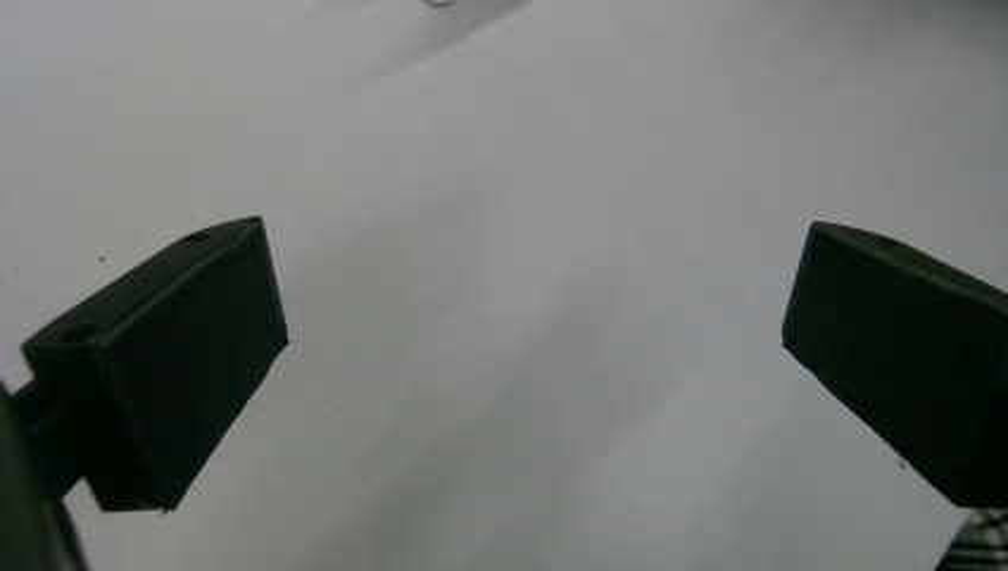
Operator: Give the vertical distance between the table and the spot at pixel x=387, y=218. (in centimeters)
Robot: 0.0 cm.
